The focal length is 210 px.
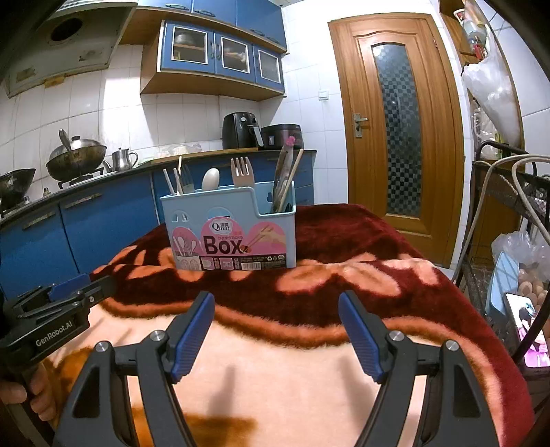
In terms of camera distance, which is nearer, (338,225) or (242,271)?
(242,271)

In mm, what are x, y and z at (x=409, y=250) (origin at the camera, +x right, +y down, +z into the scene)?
(211, 19, 283)

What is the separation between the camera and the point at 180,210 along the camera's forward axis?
26.4 centimetres

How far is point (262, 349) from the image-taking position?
0.150 metres

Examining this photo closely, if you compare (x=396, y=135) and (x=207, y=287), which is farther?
(x=396, y=135)

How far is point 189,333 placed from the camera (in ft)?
0.253

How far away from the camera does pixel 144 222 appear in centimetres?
68.1

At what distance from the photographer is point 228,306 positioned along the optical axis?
204mm

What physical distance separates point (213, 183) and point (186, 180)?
5.3cm

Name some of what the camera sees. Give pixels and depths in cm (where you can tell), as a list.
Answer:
- wire rack (520, 178)
- wooden door (398, 137): 110.9 cm
- light blue utensil box (228, 228): 26.3 cm

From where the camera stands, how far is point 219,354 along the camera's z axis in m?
0.147

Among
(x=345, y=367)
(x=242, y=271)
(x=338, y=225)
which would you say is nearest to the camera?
(x=345, y=367)

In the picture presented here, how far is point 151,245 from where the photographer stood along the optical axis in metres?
0.397

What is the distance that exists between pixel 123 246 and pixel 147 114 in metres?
0.885

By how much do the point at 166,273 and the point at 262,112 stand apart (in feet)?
5.970

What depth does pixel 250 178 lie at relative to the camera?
0.244 meters

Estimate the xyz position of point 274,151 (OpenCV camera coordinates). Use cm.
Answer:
(-0.7, -51.1, 115.8)

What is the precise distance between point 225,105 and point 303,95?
0.620 metres
